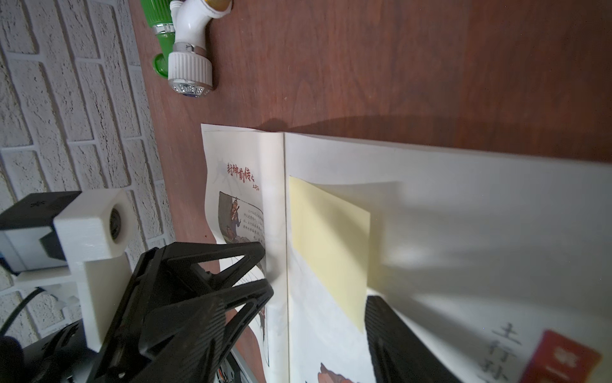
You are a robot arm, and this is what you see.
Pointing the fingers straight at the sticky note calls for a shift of 0.019m right and 0.013m up.
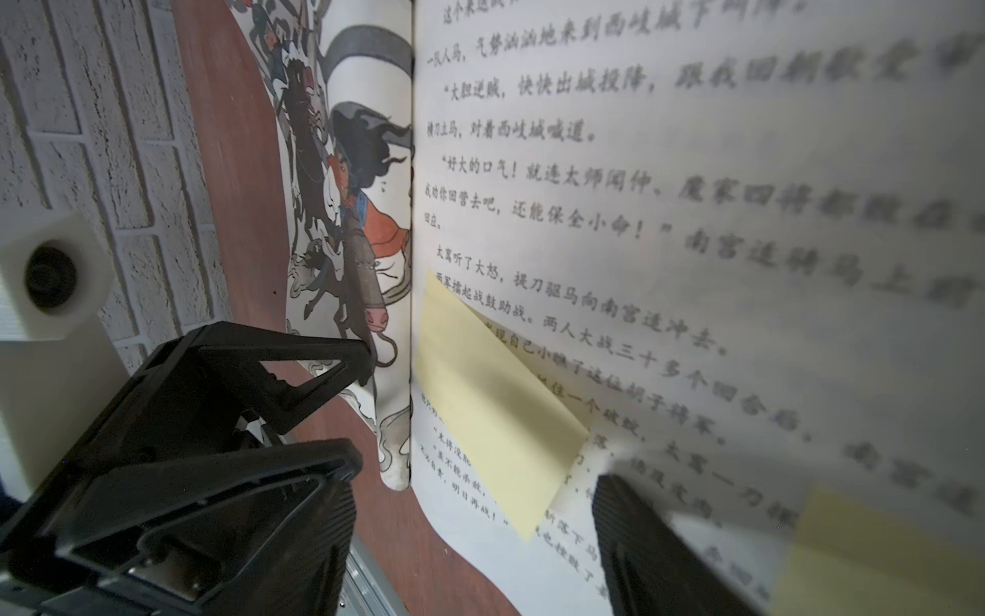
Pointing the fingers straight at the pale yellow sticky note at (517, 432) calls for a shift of 0.012m right and 0.001m up.
